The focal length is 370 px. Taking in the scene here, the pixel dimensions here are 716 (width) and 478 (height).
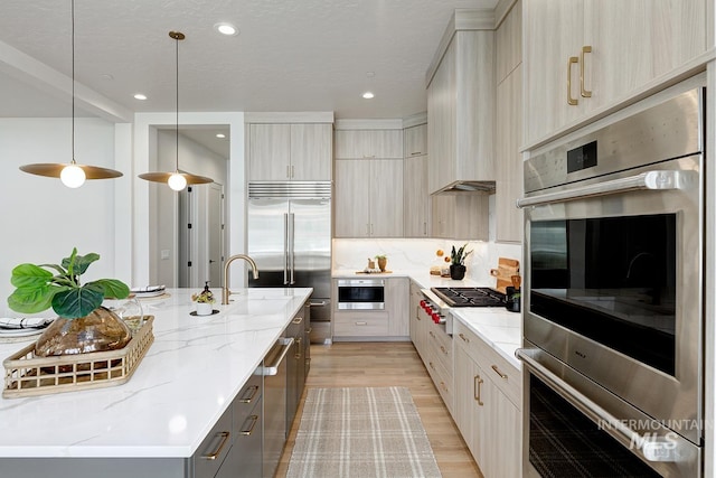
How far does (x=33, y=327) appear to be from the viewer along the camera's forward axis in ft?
5.76

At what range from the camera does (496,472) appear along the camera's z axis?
171 cm

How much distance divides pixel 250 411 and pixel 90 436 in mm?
639

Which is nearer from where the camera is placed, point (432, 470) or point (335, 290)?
point (432, 470)

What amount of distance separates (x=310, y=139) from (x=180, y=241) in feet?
9.76

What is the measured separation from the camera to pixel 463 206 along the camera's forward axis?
3564 mm

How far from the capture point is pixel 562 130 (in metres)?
1.12

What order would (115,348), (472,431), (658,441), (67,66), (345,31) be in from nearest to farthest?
(658,441) → (115,348) → (472,431) → (345,31) → (67,66)

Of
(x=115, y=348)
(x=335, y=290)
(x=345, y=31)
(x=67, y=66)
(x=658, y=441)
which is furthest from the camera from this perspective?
(x=335, y=290)

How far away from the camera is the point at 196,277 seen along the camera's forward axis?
6.19 meters

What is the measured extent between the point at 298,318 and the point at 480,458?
1446 mm

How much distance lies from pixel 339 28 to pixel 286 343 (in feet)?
7.36

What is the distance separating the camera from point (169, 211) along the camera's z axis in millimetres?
5199

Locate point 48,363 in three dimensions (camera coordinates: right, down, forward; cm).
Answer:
(-92, 37, 110)

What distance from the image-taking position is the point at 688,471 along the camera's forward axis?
2.35ft

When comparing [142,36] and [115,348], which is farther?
[142,36]

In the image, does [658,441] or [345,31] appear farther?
[345,31]

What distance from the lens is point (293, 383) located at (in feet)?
8.10

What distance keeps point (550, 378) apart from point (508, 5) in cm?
221

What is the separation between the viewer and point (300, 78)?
358 centimetres

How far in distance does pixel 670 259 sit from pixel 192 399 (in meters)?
1.25

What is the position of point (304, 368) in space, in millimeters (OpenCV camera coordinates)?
(-438, 1069, 3035)

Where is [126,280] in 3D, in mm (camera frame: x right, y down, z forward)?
(-2865, 513, 4570)
